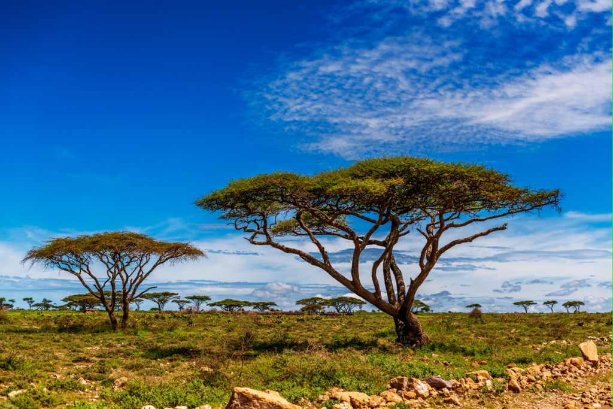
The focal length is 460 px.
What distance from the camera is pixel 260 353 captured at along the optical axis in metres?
16.5

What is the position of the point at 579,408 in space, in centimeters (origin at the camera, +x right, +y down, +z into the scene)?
(512, 382, 865)

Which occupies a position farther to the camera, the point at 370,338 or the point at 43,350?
the point at 370,338

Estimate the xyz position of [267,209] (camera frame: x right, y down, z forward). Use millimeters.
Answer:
(-1758, 242, 20672)

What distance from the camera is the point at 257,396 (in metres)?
6.90

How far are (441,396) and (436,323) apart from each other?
64.2 ft

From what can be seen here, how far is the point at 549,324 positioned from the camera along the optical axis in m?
25.5

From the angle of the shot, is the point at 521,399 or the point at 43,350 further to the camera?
the point at 43,350

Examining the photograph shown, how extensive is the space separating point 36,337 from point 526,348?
68.3 feet

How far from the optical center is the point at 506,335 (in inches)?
875

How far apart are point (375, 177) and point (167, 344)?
11.6 meters

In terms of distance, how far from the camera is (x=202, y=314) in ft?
134

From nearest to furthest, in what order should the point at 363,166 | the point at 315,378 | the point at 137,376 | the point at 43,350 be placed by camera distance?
1. the point at 315,378
2. the point at 137,376
3. the point at 43,350
4. the point at 363,166

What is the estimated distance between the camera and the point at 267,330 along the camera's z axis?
84.3 ft

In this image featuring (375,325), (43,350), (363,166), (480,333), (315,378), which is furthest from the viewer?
(375,325)

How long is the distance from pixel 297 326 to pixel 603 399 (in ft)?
65.9

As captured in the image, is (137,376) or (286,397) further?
(137,376)

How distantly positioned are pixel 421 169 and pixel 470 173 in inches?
77.5

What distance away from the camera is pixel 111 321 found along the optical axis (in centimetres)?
2523

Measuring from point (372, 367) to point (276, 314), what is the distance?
33018mm

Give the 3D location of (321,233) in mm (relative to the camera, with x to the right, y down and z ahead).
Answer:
(743, 1456, 23375)

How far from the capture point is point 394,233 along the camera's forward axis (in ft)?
66.9

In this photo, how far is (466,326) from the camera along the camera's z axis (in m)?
26.4
